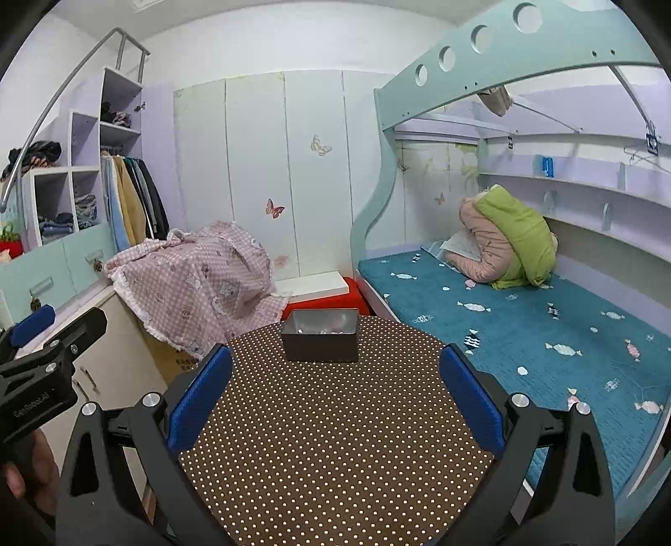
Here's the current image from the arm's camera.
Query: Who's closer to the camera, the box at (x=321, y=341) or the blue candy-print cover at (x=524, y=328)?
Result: the box
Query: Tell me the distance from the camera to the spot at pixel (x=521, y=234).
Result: 44.1in
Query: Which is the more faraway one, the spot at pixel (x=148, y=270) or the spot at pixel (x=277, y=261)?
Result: the spot at pixel (x=277, y=261)
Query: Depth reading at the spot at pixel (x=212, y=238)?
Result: 46.6in
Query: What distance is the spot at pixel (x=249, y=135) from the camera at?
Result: 56.7in
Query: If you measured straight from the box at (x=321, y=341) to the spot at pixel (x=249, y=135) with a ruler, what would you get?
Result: 59.3in
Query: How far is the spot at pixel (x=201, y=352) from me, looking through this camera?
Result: 40.1in
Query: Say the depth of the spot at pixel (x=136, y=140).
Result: 45.6in
